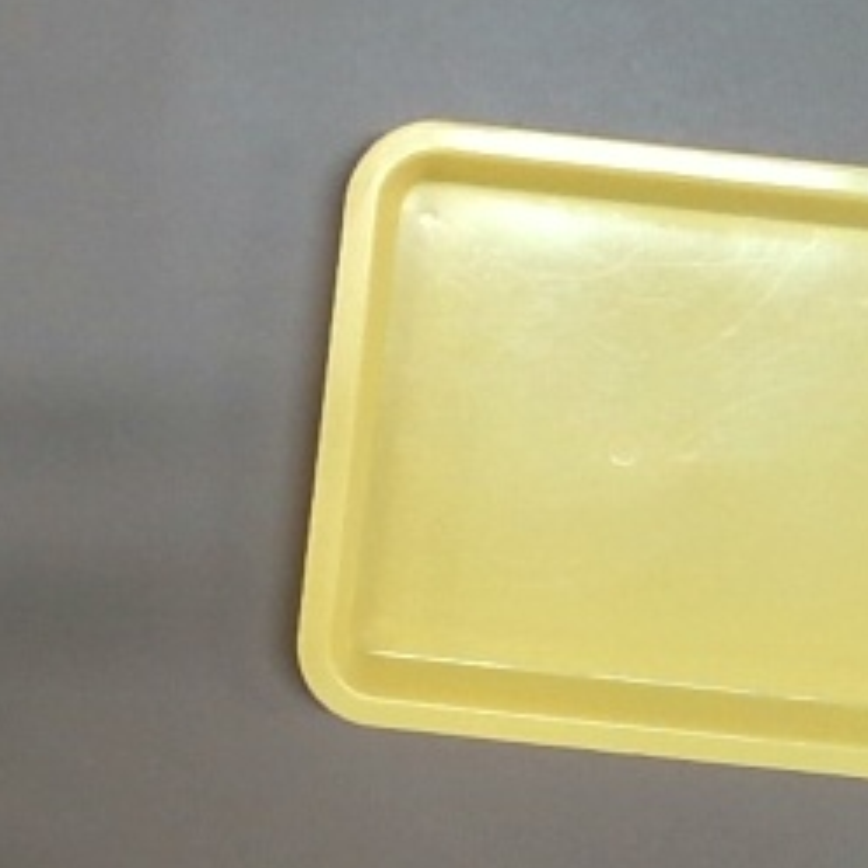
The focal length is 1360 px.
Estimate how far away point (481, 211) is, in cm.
59.4
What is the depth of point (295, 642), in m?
0.623
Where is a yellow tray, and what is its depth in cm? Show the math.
Position in the image: (712, 449)
Edge pixels: (680, 757), (745, 155)
Size in the image = √((745 - 680)² + (757 - 155)²) = 605 px
Physical size ≈ 26.5 cm
Distance from the camera = focal length × physical size / size in the image = 1360 × 26.5 / 605 = 59.6 cm
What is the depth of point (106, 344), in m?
0.605
